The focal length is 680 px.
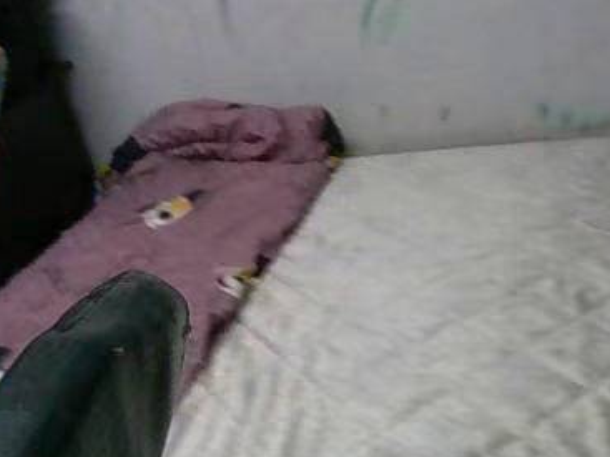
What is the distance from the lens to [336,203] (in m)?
1.188

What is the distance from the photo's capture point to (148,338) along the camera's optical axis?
0.278 ft

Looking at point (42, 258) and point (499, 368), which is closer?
point (499, 368)

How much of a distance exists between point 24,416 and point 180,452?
66.9cm

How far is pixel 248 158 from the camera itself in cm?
134.0

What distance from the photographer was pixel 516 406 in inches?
25.32

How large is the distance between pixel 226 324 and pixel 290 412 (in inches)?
8.44

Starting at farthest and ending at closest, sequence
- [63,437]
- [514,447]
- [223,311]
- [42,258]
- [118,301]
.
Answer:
[42,258]
[223,311]
[514,447]
[118,301]
[63,437]

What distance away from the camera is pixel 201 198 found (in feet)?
4.080

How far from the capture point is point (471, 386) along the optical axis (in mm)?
684

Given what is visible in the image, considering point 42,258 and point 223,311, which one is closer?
point 223,311

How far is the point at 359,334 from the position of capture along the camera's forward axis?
81.4 centimetres

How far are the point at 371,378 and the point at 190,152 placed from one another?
79.9 cm

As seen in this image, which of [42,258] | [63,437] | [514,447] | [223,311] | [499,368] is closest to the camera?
[63,437]

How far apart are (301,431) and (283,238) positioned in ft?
1.463

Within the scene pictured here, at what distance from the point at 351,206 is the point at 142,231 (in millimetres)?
356

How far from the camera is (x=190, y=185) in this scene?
1.308 meters

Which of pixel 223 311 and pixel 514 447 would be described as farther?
pixel 223 311

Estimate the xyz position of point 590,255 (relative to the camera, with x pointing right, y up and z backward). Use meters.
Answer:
(0.373, -0.035, -0.862)

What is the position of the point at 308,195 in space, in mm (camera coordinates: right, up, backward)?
(7, 56, -1202)

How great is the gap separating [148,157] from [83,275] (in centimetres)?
42.9

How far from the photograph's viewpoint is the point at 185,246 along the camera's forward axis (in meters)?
1.080

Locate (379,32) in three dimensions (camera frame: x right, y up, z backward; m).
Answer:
(0.141, 0.364, -1.294)
